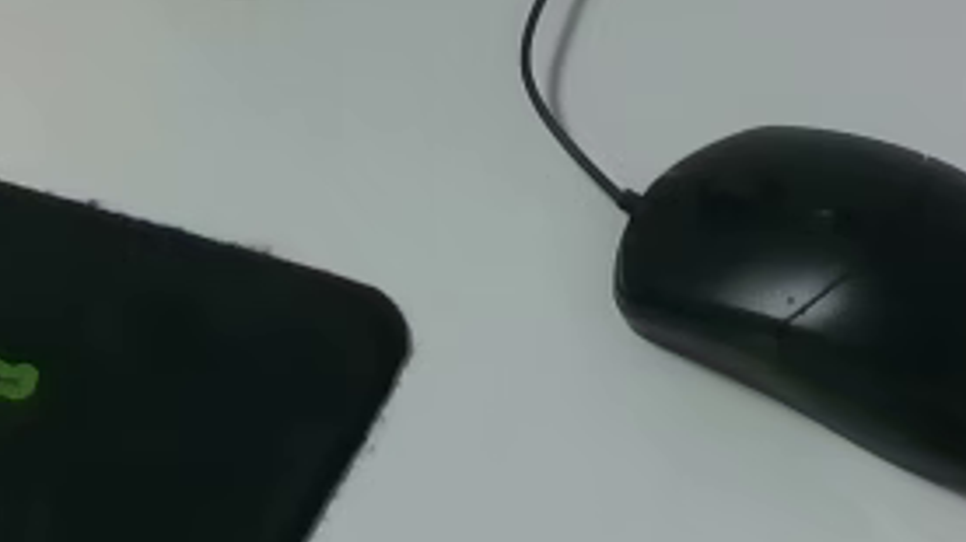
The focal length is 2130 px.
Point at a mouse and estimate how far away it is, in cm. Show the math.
Pixel: (834, 267)
Opposite edges: (834, 433), (965, 174)
Apparent size = √((965 − 834)² + (433 − 174)²) = 290 px
True size ≈ 5.9 cm
Depth = focal length × true size ÷ apparent size = 2130 × 5.9 ÷ 290 = 43.3 cm
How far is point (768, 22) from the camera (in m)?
0.510
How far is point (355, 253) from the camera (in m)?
0.477
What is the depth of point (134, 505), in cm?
43.9
